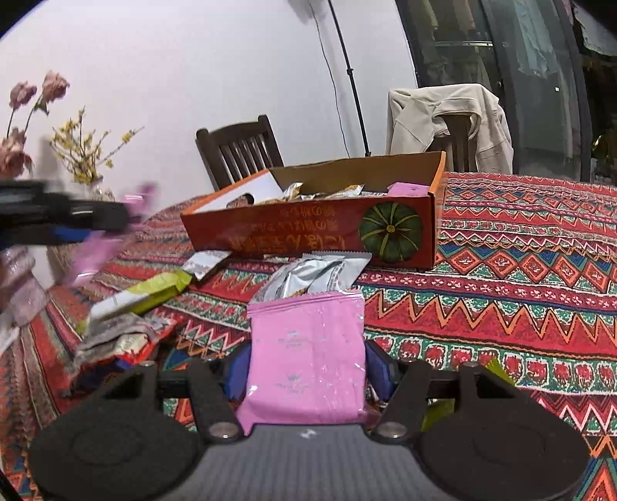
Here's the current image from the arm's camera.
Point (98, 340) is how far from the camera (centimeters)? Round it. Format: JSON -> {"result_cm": 21}
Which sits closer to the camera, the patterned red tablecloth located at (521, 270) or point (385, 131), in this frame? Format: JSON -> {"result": "patterned red tablecloth located at (521, 270)"}
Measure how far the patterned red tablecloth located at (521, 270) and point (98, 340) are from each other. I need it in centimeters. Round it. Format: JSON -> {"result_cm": 38}
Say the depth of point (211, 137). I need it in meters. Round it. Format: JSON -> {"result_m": 0.89}
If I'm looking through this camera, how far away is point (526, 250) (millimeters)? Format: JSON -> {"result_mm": 224}
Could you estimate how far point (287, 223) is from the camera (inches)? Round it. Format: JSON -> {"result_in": 11}
